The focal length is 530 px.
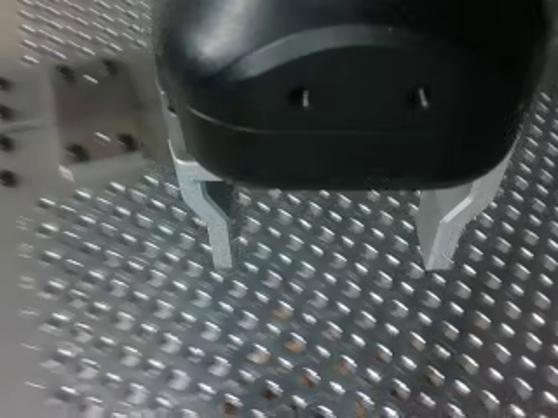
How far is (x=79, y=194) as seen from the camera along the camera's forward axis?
322 millimetres

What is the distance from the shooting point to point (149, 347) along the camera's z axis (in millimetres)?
265

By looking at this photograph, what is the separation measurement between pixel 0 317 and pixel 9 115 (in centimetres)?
15.1

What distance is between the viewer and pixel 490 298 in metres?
0.293

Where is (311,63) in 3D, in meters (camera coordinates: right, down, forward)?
(0.004, -0.020, 0.074)

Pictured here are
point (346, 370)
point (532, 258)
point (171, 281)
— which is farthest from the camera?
point (532, 258)

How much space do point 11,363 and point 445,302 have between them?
224mm

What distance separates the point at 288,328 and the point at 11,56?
0.954 ft

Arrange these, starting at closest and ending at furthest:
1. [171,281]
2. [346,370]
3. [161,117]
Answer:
[346,370], [171,281], [161,117]

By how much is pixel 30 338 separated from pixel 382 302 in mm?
182

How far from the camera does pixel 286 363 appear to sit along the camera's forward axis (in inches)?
10.38

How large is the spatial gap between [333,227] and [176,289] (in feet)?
0.325

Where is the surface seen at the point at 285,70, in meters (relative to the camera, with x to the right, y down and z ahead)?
(0.001, -0.019, 0.075)

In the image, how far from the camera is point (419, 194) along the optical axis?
1.100ft

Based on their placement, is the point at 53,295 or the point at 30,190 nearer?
the point at 53,295

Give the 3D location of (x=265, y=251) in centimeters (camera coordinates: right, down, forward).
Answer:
(-0.8, 2.5, 30.4)

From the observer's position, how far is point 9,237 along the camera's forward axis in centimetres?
30.0

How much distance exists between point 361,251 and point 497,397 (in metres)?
0.104

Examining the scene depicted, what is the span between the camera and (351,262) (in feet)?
0.994

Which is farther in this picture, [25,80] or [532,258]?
[25,80]

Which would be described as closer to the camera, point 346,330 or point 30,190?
point 346,330

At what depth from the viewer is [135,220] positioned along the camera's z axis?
312 mm

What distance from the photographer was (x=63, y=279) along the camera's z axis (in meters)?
0.286
